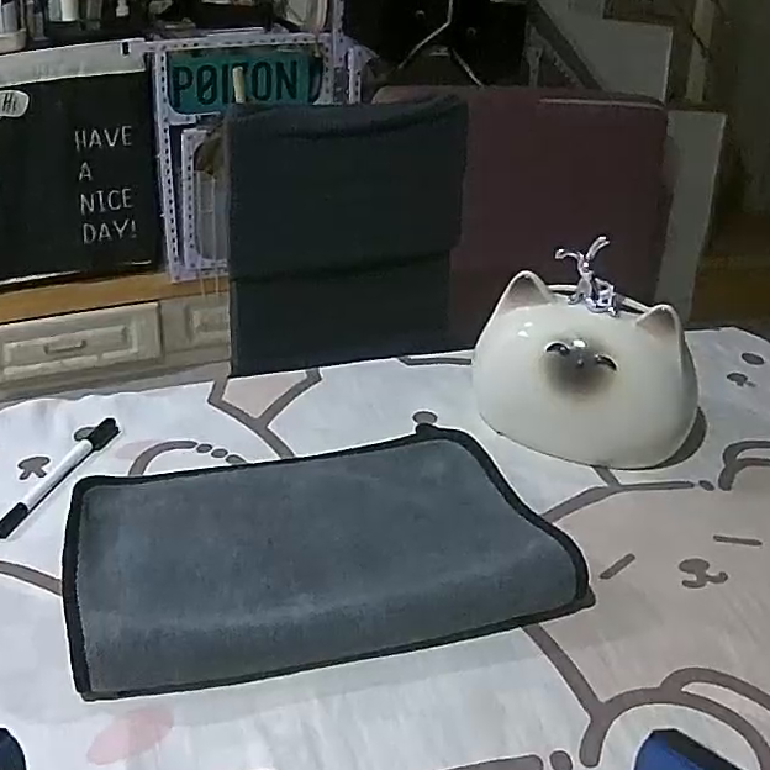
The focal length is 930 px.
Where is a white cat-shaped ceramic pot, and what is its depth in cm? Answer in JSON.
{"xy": [581, 383], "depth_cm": 63.3}
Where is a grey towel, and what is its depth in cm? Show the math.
Position in the image: (205, 578)
Opposite edges: (64, 595), (547, 522)
Span in pixels = sqrt((547 - 64)^2 + (595 - 522)^2) = 488 px
Real span ≈ 29.6 cm
Distance from the camera = focal length * real span / span in pixels = 930 * 29.6 / 488 = 56.4 cm
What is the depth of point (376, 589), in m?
0.524
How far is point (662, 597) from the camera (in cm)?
55.0
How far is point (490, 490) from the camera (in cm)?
61.6
